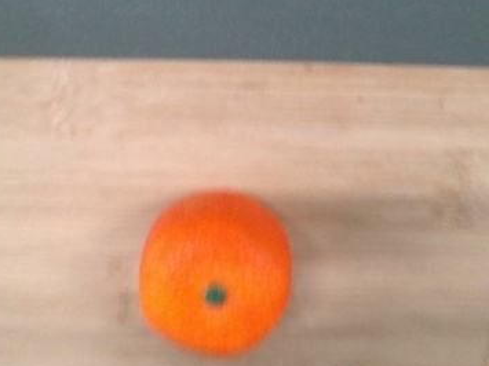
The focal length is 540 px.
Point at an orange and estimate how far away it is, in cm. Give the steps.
Position in the image: (215, 271)
Edges: (139, 273), (292, 273)
Span in pixels = 292 − 139 = 153 px
Real span ≈ 6.2 cm
Depth = focal length × real span / span in pixels = 540 × 6.2 / 153 = 21.9 cm
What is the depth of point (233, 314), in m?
0.208
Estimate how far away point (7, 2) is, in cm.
24.4
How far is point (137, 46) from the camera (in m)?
0.247
